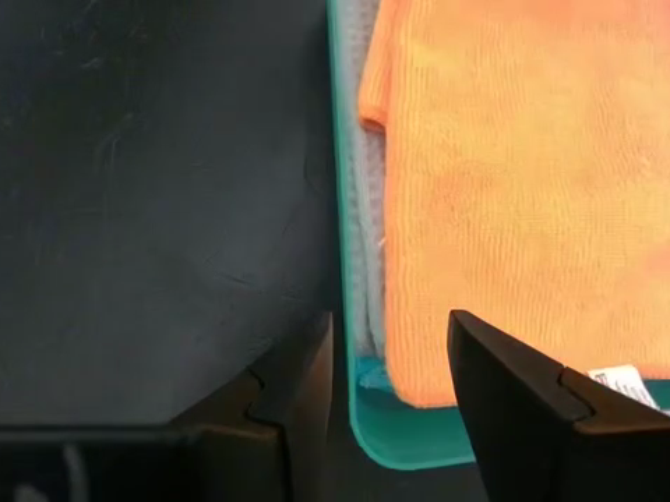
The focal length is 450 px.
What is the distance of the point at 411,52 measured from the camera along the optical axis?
0.179 m

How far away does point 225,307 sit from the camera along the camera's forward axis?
22.5cm

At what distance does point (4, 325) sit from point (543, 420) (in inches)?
9.33

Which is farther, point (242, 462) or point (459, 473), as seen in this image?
point (459, 473)

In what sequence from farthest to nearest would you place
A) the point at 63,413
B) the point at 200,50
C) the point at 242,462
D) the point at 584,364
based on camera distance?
1. the point at 200,50
2. the point at 63,413
3. the point at 584,364
4. the point at 242,462

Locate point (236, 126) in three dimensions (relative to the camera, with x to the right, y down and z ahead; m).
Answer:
(-0.052, -0.066, 0.242)

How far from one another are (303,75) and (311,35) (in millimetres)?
26

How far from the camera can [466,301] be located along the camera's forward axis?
0.167 metres

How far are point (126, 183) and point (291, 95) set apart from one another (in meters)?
0.097

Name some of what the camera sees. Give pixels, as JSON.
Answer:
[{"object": "small white tag", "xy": [619, 379]}]

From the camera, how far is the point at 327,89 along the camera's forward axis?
9.92 inches

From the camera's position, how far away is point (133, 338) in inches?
8.57

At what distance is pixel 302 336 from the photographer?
3.54 inches

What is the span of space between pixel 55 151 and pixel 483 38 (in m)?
0.210

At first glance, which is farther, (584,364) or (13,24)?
(13,24)

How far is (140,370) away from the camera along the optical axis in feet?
0.707

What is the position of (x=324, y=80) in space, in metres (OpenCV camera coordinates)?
(-0.006, -0.095, 0.253)

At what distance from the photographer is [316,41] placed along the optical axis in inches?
10.09
